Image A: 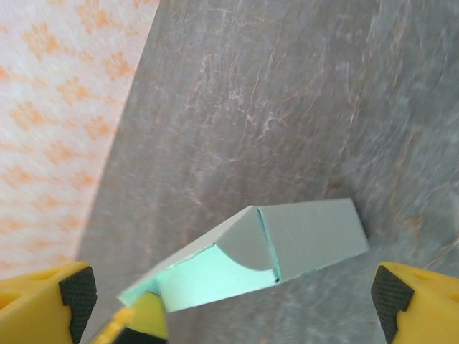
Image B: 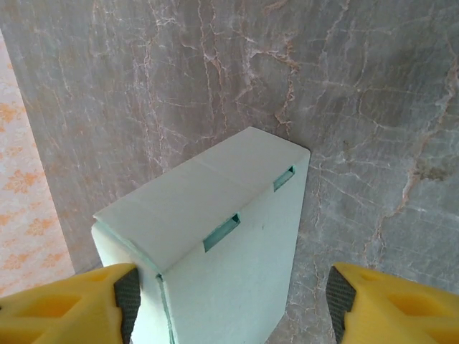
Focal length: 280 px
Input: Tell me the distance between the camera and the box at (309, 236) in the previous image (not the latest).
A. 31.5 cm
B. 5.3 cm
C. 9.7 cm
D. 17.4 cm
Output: D
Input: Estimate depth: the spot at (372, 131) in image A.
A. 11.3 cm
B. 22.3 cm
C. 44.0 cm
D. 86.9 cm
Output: B
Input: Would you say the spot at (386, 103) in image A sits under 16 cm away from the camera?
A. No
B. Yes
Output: A
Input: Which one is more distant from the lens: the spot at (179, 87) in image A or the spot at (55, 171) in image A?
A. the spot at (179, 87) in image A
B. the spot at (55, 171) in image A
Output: B
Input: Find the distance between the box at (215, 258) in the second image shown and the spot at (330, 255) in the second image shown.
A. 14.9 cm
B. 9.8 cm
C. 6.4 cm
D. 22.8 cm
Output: B
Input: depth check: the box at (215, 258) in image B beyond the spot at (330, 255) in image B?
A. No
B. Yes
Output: A
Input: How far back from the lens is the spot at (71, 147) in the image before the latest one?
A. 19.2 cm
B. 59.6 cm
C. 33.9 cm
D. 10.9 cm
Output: B
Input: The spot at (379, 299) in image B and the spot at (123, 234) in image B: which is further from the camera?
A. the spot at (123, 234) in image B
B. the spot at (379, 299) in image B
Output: A
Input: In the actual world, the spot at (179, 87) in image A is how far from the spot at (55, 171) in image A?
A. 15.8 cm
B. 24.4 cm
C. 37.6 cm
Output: C
